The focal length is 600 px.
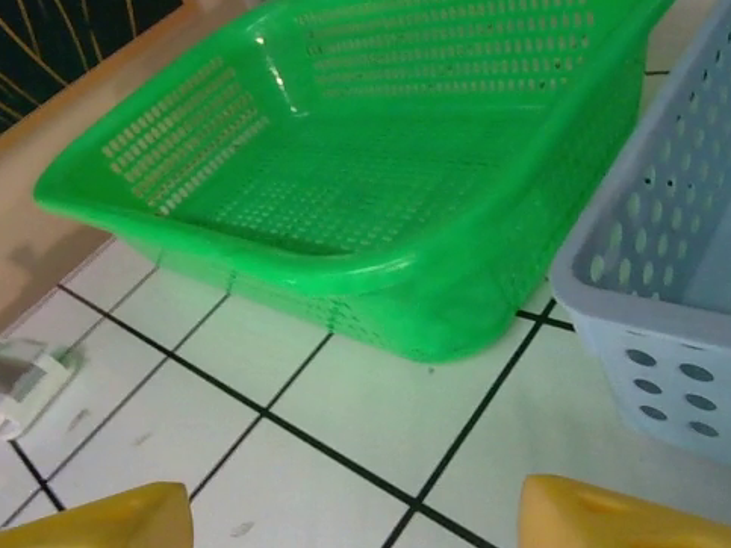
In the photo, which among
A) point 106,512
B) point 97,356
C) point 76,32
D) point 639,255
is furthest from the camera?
point 76,32

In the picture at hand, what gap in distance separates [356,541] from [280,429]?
7.4cm

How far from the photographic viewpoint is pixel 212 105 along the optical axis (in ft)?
1.616

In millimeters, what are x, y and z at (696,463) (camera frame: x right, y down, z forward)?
(110, 63, 201)

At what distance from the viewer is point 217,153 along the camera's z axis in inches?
19.65

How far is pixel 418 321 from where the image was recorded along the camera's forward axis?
0.232 metres

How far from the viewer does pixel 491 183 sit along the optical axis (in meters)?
0.190

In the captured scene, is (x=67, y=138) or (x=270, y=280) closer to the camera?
(x=270, y=280)

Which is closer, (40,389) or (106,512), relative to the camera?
(106,512)

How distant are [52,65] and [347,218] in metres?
0.352

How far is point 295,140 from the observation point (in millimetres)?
506

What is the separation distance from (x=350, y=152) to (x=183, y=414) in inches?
9.01

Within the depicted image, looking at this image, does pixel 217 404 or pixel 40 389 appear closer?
pixel 217 404

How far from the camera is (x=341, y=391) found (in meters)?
0.286

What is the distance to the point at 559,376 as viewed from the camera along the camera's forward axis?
246 mm

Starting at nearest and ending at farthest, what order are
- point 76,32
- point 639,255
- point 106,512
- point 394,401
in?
point 106,512 → point 639,255 → point 394,401 → point 76,32

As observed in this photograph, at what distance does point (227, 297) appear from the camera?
384 mm

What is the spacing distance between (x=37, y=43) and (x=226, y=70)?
186 millimetres

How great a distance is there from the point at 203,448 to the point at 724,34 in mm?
291

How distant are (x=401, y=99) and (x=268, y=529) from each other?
321 mm

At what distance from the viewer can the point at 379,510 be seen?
0.233m

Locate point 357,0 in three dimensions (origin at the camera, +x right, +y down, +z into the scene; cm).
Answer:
(-0.6, -19.6, 43.3)

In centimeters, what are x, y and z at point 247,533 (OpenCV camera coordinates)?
(-5.0, 11.0, 24.9)
